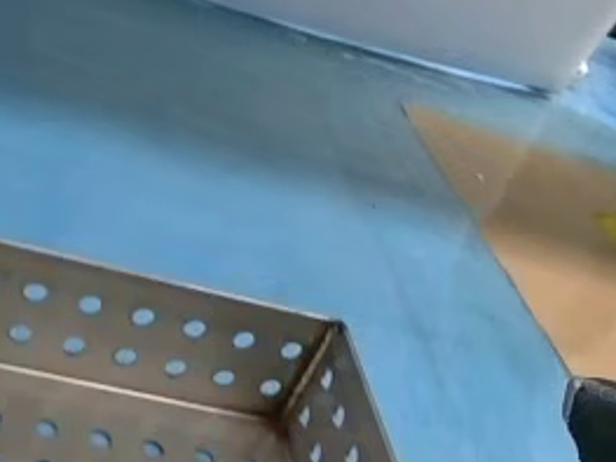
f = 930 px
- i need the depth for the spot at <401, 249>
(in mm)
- approx. 410 millimetres
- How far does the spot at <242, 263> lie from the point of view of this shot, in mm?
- approx. 340 millimetres
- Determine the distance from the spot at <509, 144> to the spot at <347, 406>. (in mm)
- approx. 392 millimetres
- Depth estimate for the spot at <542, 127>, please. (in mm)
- approx. 663 millimetres
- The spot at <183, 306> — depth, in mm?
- approx. 244 millimetres
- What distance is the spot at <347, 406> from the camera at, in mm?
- approx. 240 millimetres
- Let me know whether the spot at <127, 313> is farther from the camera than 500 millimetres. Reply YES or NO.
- NO
